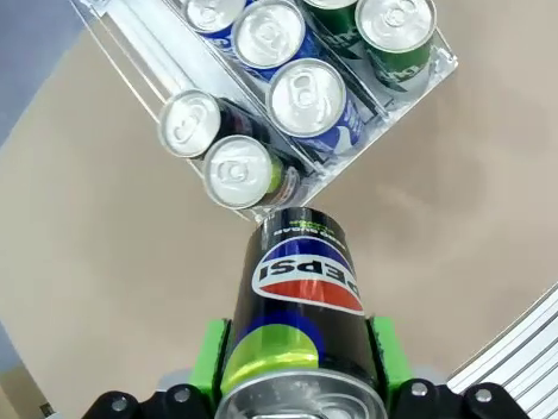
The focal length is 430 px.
### How far off is the point at (487, 235) from whoever took this picture? Give it in centimeters.
about 36.1 cm

### Let me know the depth of the point at (140, 110). Give it in centimeters.
about 46.7 cm

### the point at (326, 258) vs the point at (29, 226), which is further away
the point at (29, 226)

### Quick one: depth of the point at (214, 135)? Give it in centimeters.
about 30.1 cm

### What's the camera's distance to the point at (420, 101)? Give it in centimeters.
about 37.8 cm

### What's the range from the camera to the point at (248, 157)? Give it in centimeters.
about 29.4 cm

